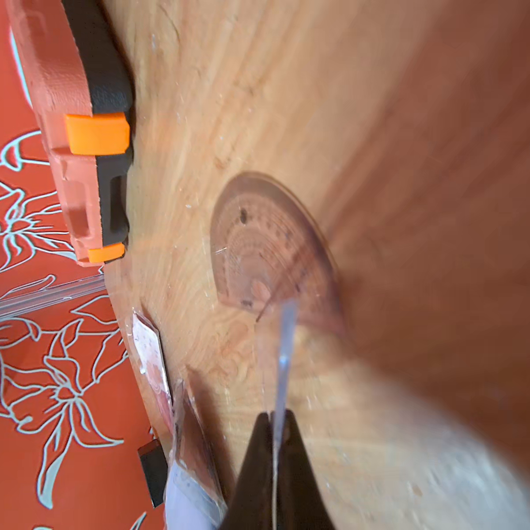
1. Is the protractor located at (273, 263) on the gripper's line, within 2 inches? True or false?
true
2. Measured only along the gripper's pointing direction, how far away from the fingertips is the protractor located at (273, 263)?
About 4.6 centimeters, forward only.
